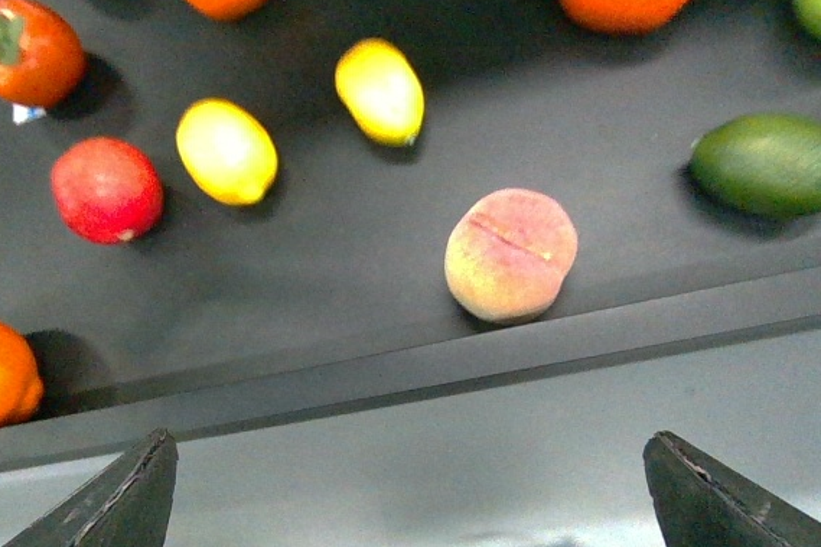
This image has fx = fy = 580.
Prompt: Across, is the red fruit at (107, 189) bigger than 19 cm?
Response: No

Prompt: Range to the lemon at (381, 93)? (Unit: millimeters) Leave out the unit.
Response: 400

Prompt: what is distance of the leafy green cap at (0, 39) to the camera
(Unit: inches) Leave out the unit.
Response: 18.4

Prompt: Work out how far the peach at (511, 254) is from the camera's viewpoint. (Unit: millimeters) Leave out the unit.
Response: 341

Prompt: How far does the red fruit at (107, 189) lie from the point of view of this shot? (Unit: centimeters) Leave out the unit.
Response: 41.2

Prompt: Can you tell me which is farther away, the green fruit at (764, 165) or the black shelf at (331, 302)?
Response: black shelf

